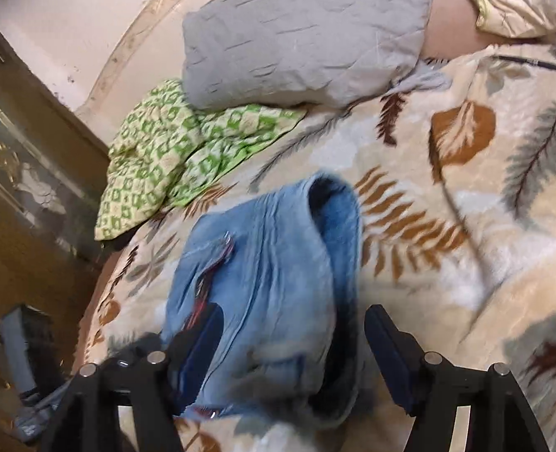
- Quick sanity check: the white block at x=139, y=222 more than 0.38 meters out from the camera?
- No white block in view, so I can't say.
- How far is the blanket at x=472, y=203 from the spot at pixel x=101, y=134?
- 1.474 meters
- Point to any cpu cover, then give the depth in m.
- The camera can't see the cpu cover from here.
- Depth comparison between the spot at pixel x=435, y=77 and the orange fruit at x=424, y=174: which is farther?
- I don't see any orange fruit in this image.
